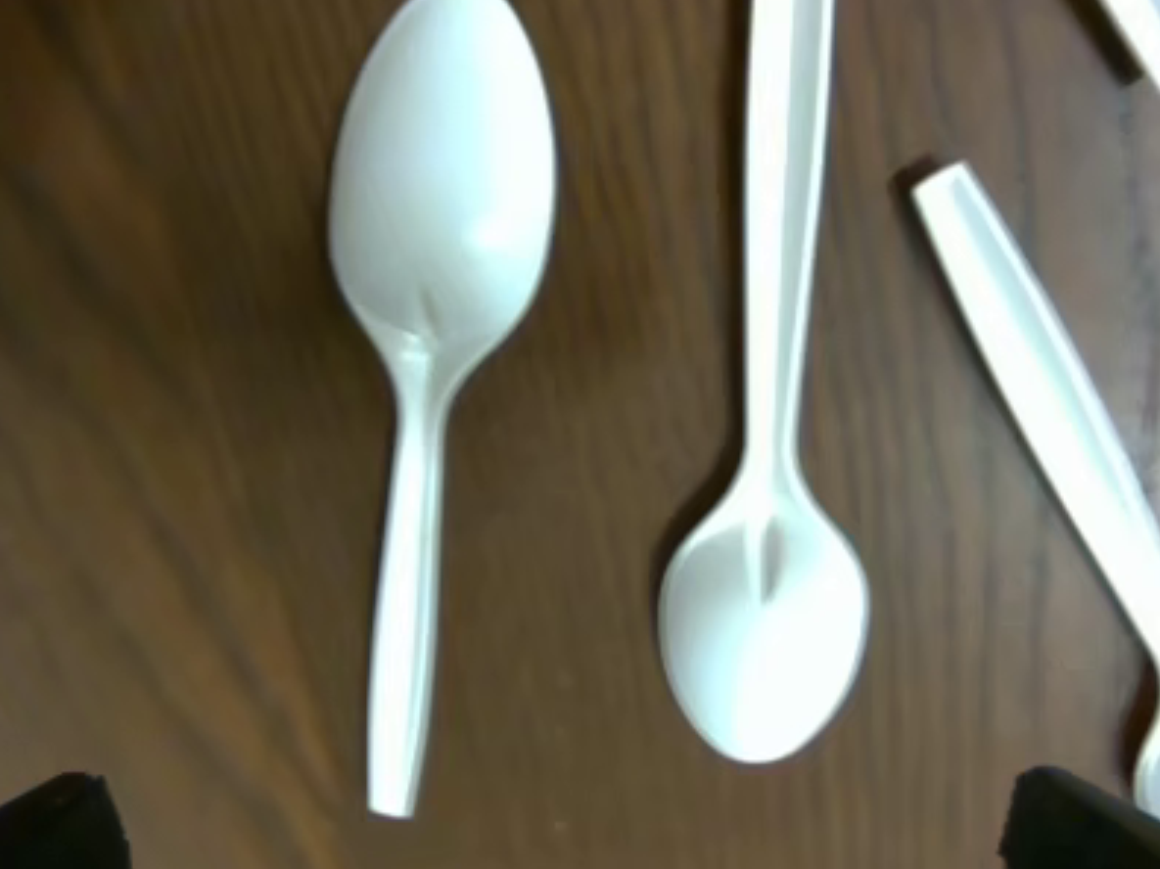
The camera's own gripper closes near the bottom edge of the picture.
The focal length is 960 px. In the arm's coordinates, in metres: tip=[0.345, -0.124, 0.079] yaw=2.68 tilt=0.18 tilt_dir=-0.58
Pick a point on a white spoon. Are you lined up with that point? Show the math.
White spoon: at (767, 588)
Going straight down, the gripper lands at: (635, 497)
Gap right in the image ~ 0.025 m
Gap up in the image ~ -0.015 m
Image right, in the arm's axes = (cos(yaw), sin(yaw)) = (cos(2.68), sin(2.68)) = (-0.895, 0.445)
Image up, in the arm's axes = (-sin(yaw), cos(yaw)) = (-0.445, -0.895)
Move = gap right * image right + gap up * image up = 0.025 * (-0.895, 0.445) + (-0.015) * (-0.445, -0.895) = (-0.016, 0.025) m
Target = tip + move = (0.345, -0.124) + (-0.016, 0.025) = (0.329, -0.099) m
Length of the move = sqrt((-0.016)**2 + 0.025**2) = 0.030 m
Lined up (within 0.02 m)? 0.030 >= 0.02, so no
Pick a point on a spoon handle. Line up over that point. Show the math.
Spoon handle: at (1035, 362)
Going straight down, the gripper lands at: (635, 497)
Gap right in the image ~ 0.064 m
Gap up in the image ~ 0.029 m
Image right, in the arm's axes = (cos(yaw), sin(yaw)) = (cos(2.68), sin(2.68)) = (-0.895, 0.445)
Image up, in the arm's axes = (-sin(yaw), cos(yaw)) = (-0.445, -0.895)
Move = gap right * image right + gap up * image up = 0.064 * (-0.895, 0.445) + 0.029 * (-0.445, -0.895) = (-0.070, 0.003) m
Target = tip + move = (0.345, -0.124) + (-0.070, 0.003) = (0.275, -0.121) m
Length of the move = sqrt((-0.070)**2 + 0.003**2) = 0.070 m
Lined up already (within 0.02 m)? 0.070 >= 0.02, so no
